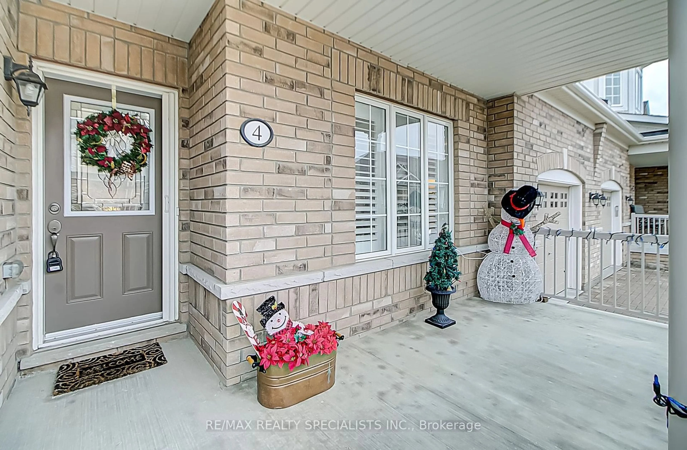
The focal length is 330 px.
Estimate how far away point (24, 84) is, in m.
2.039
